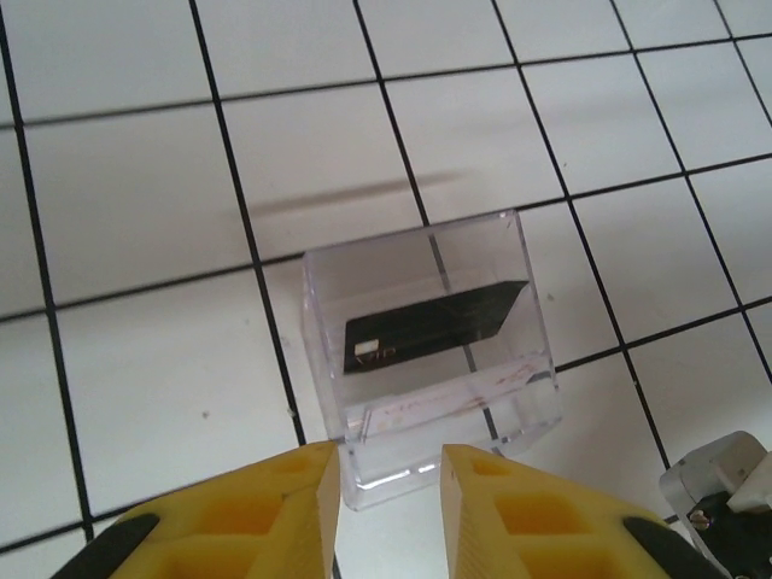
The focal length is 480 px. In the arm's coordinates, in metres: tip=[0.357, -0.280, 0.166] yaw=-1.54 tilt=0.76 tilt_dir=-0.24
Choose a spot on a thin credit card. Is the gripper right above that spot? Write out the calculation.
Thin credit card: at (408, 332)
Where the gripper would land: (312, 439)
Gap right in the image ~ 0.036 m
Gap up in the image ~ 0.048 m
Image right, in the arm's axes = (cos(yaw), sin(yaw)) = (cos(-1.54), sin(-1.54)) = (0.031, -1.000)
Image up, in the arm's axes = (-sin(yaw), cos(yaw)) = (1.000, 0.031)
Move = gap right * image right + gap up * image up = 0.036 * (0.031, -1.000) + 0.048 * (1.000, 0.031) = (0.049, -0.035) m
New position = tip + move = (0.357, -0.280) + (0.049, -0.035) = (0.406, -0.315) m
Distance to move = sqrt(0.049**2 + (-0.035)**2) = 0.060 m
Lined up (within 0.02 m)? 0.060 >= 0.02, so no
